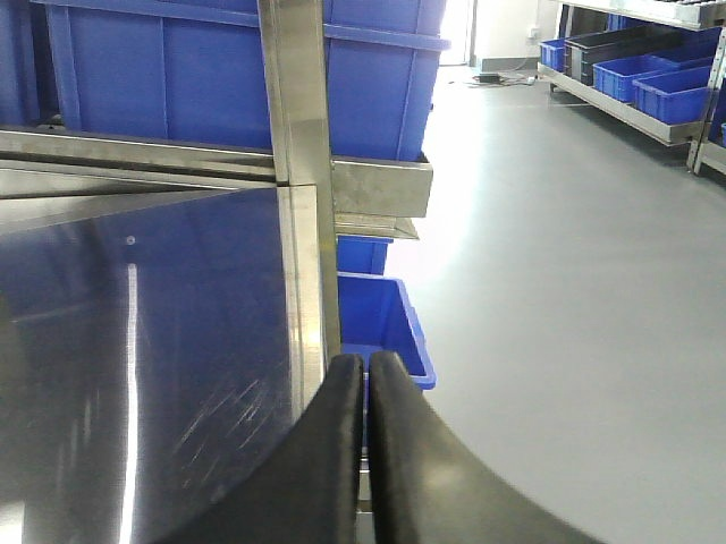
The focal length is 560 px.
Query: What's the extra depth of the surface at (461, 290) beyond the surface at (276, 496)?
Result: approx. 1.80 m
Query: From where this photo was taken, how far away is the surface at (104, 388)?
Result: approx. 0.34 m
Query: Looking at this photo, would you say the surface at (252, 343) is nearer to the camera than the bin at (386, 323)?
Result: yep
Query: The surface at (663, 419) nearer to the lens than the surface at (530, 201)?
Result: yep
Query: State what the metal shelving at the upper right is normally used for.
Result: Storing bins and other items
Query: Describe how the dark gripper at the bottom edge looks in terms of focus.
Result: Blurry and out of focus
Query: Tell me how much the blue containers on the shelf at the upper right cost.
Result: Can't tell from the photo
